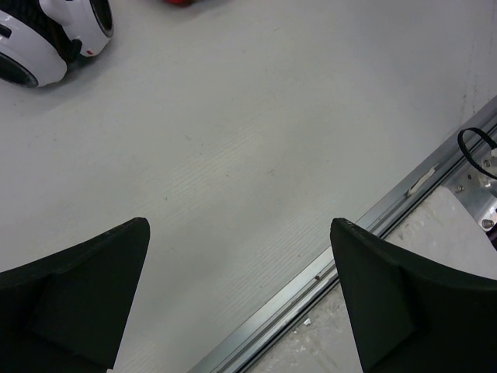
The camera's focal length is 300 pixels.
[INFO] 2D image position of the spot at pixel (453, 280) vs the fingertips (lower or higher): Lower
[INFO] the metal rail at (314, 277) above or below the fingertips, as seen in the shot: Below
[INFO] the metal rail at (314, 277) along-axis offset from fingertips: 2.5in
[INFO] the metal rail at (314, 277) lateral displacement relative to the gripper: Right by 3.2in
